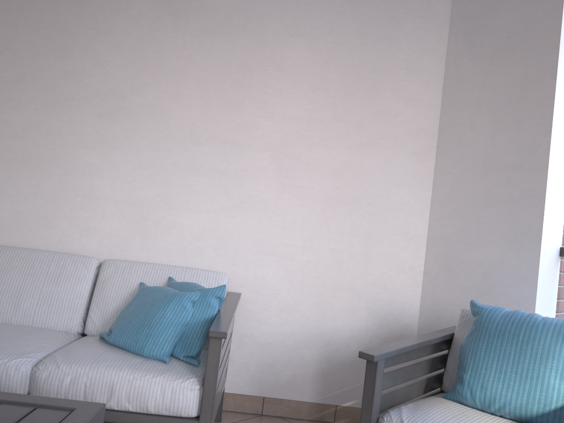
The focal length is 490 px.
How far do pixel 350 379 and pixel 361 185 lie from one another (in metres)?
1.07

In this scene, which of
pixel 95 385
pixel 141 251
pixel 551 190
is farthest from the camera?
pixel 141 251

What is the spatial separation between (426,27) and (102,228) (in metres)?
2.15

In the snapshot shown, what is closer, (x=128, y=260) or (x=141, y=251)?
(x=128, y=260)

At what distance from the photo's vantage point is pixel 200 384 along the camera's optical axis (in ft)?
6.25

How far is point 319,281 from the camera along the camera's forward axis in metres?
2.71

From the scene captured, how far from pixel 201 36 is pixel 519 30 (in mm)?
1700

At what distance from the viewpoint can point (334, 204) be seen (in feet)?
8.98

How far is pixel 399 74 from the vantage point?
2.78 metres

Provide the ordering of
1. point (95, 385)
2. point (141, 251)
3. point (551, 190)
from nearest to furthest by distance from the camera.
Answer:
point (95, 385), point (551, 190), point (141, 251)

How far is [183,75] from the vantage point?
275cm

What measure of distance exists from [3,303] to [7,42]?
1455 mm

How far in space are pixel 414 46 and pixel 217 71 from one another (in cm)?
113

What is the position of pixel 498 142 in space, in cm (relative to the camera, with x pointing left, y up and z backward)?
(-112, 35, -253)

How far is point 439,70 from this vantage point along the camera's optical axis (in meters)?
2.79

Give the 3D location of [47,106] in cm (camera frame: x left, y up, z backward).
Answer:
(131, 59, -272)

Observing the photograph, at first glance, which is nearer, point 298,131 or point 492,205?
point 492,205

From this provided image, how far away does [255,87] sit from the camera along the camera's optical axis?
2.76m

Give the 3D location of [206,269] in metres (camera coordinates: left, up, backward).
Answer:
(0.42, -0.32, -2.70)

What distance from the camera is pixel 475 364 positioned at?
190 centimetres

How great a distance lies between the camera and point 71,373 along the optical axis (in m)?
1.87

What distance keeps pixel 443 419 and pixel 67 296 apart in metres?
1.79

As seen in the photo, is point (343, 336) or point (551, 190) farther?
point (343, 336)
